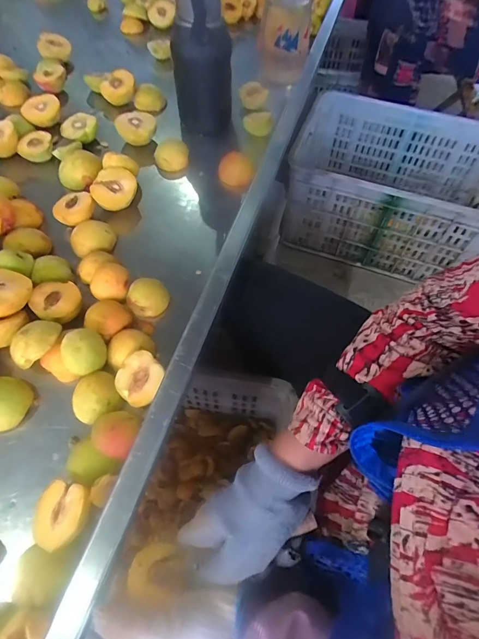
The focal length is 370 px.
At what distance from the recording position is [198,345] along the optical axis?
1.358 feet

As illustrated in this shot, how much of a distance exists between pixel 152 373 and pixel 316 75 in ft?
2.700

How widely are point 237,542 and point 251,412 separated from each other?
1.318 ft

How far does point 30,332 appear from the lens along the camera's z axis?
1.359 feet

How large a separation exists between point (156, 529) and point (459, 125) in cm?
97.2

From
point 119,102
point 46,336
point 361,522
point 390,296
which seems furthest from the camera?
point 390,296

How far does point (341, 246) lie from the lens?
90.6cm

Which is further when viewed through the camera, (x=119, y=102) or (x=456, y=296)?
(x=119, y=102)

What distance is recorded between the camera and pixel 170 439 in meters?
0.695

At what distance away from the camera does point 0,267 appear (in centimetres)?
46.0

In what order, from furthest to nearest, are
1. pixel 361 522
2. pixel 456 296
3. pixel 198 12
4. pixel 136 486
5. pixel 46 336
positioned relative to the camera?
pixel 198 12 → pixel 46 336 → pixel 136 486 → pixel 361 522 → pixel 456 296

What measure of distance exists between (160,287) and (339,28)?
739mm

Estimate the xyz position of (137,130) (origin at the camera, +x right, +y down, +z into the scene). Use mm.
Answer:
(-176, -326, 632)

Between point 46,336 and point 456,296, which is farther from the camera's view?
point 46,336

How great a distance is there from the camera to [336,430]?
293 mm

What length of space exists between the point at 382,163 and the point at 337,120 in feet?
0.539

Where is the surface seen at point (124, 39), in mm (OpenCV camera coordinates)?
(-271, -656, 860)

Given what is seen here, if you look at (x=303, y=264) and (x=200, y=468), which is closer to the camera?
(x=200, y=468)

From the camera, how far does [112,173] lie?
561 mm

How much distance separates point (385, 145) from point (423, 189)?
0.168 m

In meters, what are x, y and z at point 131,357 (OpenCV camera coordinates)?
(-0.125, 0.044, 0.423)

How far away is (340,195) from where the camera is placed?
2.619 ft

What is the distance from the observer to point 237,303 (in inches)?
19.86
